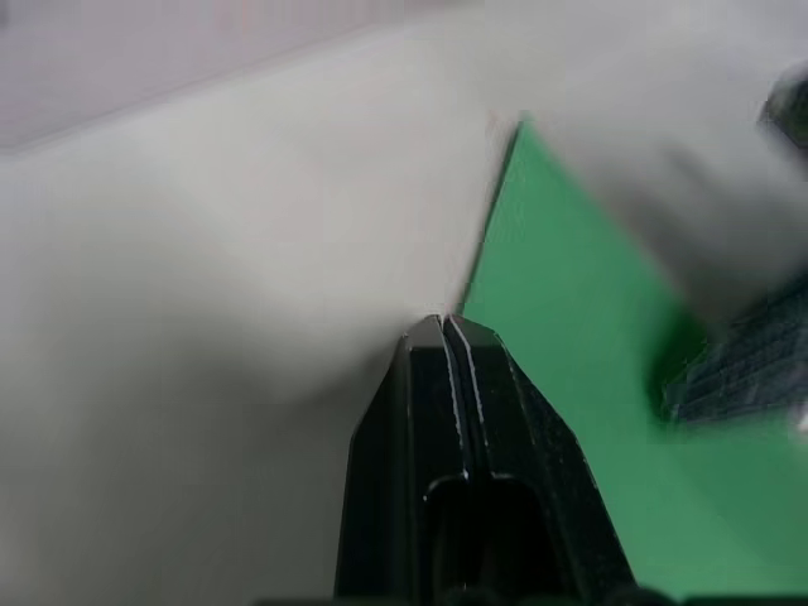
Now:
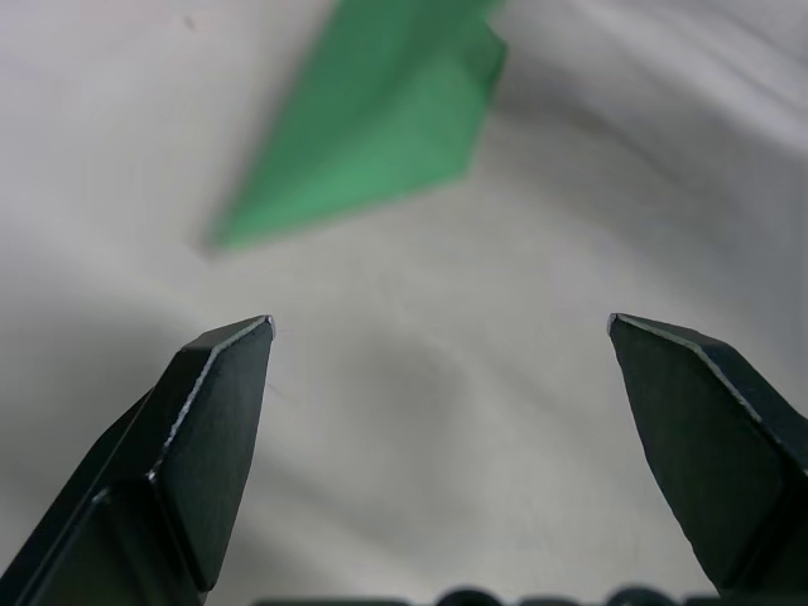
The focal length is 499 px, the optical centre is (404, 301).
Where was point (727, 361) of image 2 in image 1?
on the gripper
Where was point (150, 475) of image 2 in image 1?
on the gripper
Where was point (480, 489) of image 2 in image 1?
out of view
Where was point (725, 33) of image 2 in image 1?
out of view
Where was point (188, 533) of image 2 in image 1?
on the gripper
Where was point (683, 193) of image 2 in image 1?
out of view
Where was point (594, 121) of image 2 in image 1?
out of view
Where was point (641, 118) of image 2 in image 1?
out of view
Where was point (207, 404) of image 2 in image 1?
on the gripper
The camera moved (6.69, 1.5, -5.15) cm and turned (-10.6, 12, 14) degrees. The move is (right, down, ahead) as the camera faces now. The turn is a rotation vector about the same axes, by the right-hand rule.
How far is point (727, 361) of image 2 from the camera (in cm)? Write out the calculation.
In image 1: it moves with the camera, so can't triangulate
Estimated depth ≈ 7.1 cm
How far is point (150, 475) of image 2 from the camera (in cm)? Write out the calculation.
In image 1: it moves with the camera, so can't triangulate
Estimated depth ≈ 5.6 cm
